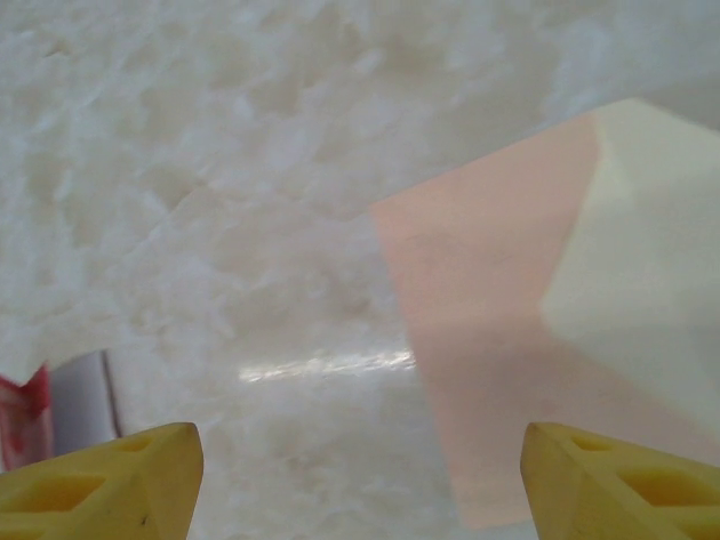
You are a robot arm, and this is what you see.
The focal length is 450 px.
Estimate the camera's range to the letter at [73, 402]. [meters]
0.303 meters
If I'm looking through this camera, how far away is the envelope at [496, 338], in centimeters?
20.5 centimeters
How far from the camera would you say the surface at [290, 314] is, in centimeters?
24.6 centimeters
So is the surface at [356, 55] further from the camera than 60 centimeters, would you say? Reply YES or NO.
NO
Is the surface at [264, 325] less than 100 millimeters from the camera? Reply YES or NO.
NO
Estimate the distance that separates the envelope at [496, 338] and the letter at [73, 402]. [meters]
0.282 meters
